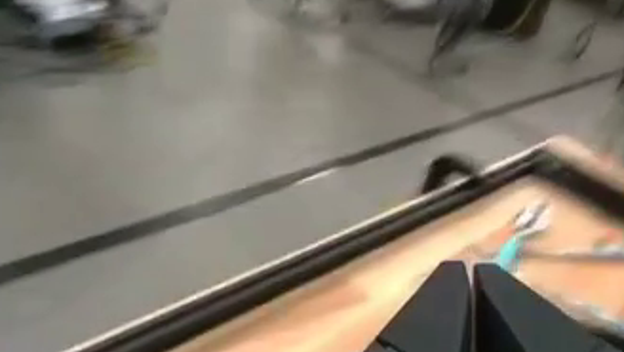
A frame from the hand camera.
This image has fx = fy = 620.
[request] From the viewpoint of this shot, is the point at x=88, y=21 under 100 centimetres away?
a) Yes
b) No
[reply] b
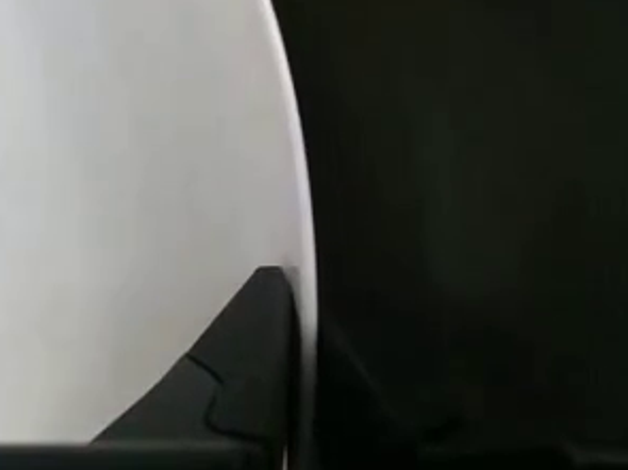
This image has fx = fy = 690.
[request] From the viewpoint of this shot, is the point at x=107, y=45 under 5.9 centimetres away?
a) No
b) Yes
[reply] a
